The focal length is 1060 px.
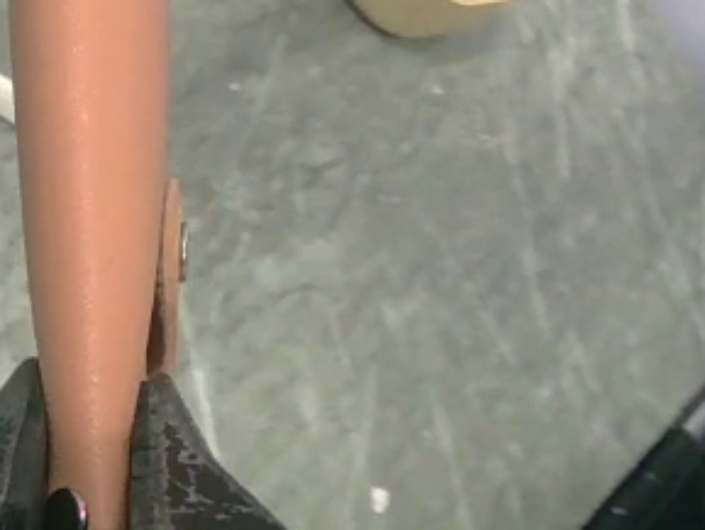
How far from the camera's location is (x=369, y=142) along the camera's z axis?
1.645 feet

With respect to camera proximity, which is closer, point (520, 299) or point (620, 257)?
point (520, 299)

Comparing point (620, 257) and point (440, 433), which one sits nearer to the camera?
point (440, 433)

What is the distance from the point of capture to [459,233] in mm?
526

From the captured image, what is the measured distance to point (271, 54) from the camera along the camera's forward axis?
473mm

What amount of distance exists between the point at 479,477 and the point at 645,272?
0.663 ft

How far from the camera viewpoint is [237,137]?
0.443m

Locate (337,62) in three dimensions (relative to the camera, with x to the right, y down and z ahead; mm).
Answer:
(-9, -95, 503)

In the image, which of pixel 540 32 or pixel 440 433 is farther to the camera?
pixel 540 32

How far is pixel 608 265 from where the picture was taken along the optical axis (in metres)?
0.604

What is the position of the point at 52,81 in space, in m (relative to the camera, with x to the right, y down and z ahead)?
(-0.035, -0.022, 0.120)

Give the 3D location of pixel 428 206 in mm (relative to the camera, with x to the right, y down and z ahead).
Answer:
(33, -28, 515)

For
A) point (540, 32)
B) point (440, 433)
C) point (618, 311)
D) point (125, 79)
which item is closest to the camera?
point (125, 79)

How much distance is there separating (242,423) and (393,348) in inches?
3.69

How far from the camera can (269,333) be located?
0.422 m

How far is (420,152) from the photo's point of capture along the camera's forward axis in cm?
52.4

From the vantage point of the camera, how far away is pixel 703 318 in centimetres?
65.5

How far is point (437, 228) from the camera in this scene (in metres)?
0.515

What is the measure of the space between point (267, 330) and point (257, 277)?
0.074ft

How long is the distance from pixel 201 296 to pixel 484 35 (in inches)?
10.50

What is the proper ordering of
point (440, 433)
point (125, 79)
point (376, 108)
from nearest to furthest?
point (125, 79)
point (440, 433)
point (376, 108)
